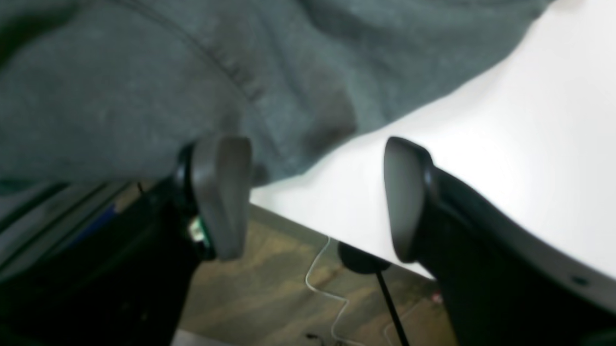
Q1. Estimate the camera's range to the spot at pixel (609,28).
A1. The spot at pixel (609,28) sits about 4.8 inches away.

Q2. Compute the norm of the vector from the spot at pixel (245,293) to the spot at pixel (609,28).
A2. About 47.9 inches apart.

Q3. Of the spot at pixel (245,293) and the spot at pixel (575,78), is the latter farther from the camera?
A3. no

Q4. Is the spot at pixel (578,179) set back farther from the camera than the spot at pixel (516,40)?
A4. yes

Q5. What's the distance between the spot at pixel (371,165) and the spot at pixel (516,40)?
A5. Estimated: 3.1 inches.

Q6. How far is the spot at pixel (471,100) from where the picture was taken?
A6. Estimated at 5.2 inches.

Q7. depth from camera for the spot at pixel (371,165)
A7. Looks like 5.7 inches.

